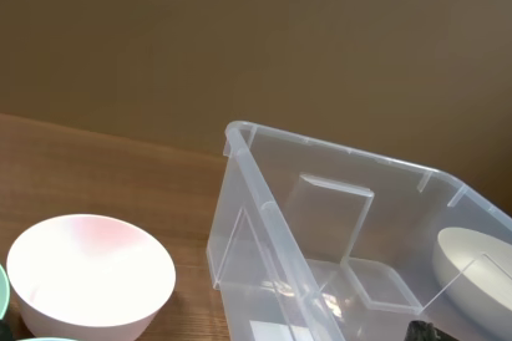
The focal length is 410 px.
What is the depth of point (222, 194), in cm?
38.4
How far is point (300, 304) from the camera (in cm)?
20.1
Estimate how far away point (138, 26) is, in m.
0.531
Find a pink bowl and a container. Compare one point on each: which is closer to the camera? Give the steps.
Pink bowl: pixel (91, 270), depth ≈ 34.4 cm
Container: pixel (360, 245), depth ≈ 48.2 cm
Compare the depths: 34.4 < 48.2
Answer: pink bowl
